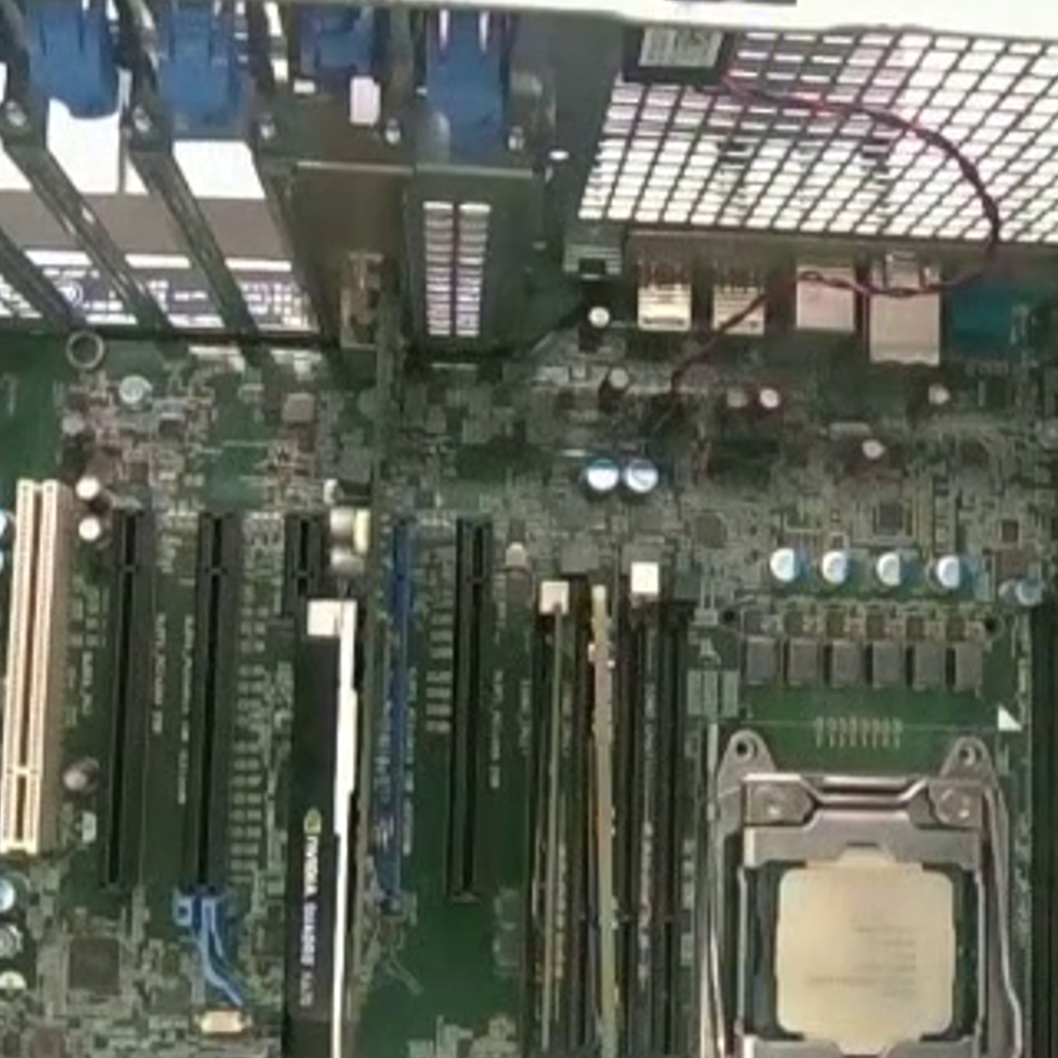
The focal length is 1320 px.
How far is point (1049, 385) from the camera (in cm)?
33.3
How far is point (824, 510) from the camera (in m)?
0.327
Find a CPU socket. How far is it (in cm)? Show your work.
Position in the image: (857, 996)
Endpoints: (702, 948), (1006, 939)
Apparent span = √((1006 − 702)² + (948 − 939)²) = 304 px
True span ≈ 7.5 cm
Depth = focal length × true span / apparent span = 1320 × 7.5 / 304 = 32.6 cm
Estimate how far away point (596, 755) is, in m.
0.316
